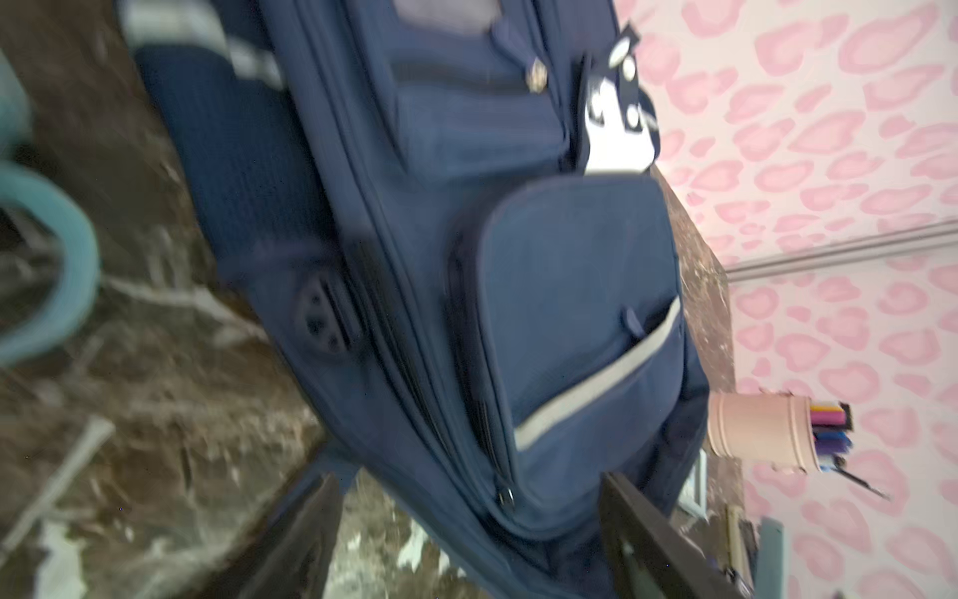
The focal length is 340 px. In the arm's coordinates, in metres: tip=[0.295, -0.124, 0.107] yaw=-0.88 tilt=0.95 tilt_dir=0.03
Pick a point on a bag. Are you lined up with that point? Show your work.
Bag: at (544, 270)
Spot straight below the gripper: (336, 449)
Error right in the image ≈ 0.077 m
Error up in the image ≈ 0.083 m
Image right, in the arm's axes = (cos(yaw), sin(yaw)) = (cos(-0.88), sin(-0.88)) = (0.637, -0.771)
Image up, in the arm's axes = (-sin(yaw), cos(yaw)) = (0.771, 0.637)
Move = error right * image right + error up * image up = 0.077 * (0.637, -0.771) + 0.083 * (0.771, 0.637) = (0.113, -0.006) m
Target = tip + move = (0.295, -0.124) + (0.113, -0.006) = (0.408, -0.130) m
Length of the move = sqrt(0.113^2 + (-0.006)^2) = 0.113 m
Lined up (within 0.02 m)? 0.113 >= 0.02, so no
